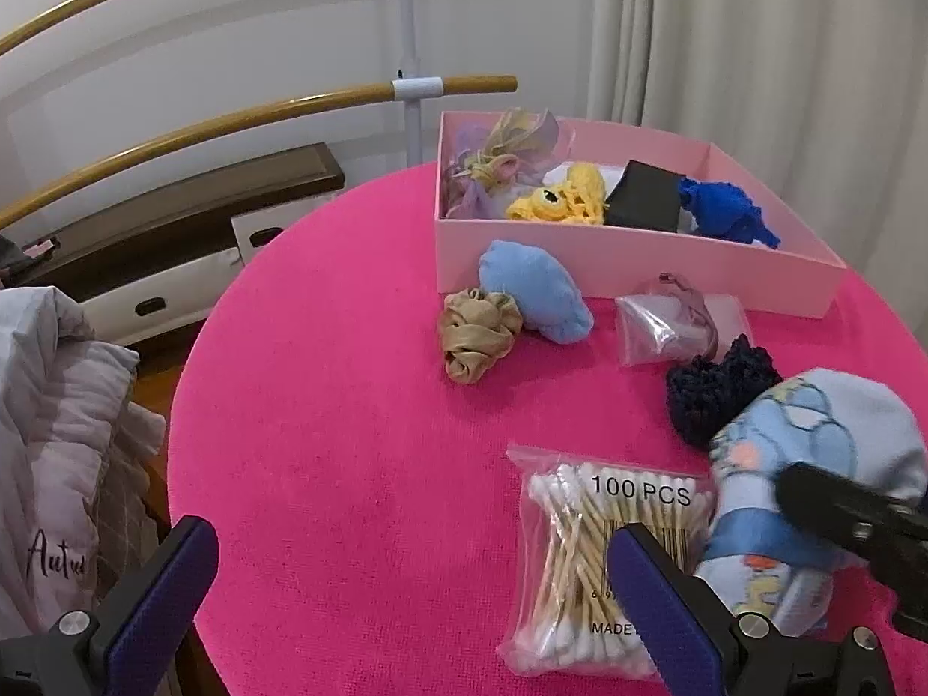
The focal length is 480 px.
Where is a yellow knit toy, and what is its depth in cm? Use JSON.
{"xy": [559, 205], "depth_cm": 26.0}
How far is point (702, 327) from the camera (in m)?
0.195
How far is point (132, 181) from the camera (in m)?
1.168
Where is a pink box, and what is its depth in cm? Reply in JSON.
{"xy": [634, 258], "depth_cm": 21.6}
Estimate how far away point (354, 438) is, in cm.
20.4
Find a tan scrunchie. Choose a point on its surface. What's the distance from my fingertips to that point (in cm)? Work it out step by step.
Where the fingertips would meet: at (397, 510), depth ≈ 13.1 cm
Tan scrunchie: at (480, 333), depth ≈ 20.4 cm
Ahead = object depth − fingertip depth = 20.4 − 13.1 = 7.3 cm
Right of the fingertips ≈ 3.6 cm
Down from the fingertips ≈ -5.8 cm
Distance = √(ahead² + right² + down²) = √(7.3² + 3.6² + (-5.8)²) = 10.0 cm
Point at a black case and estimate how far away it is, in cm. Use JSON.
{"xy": [645, 205], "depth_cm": 28.4}
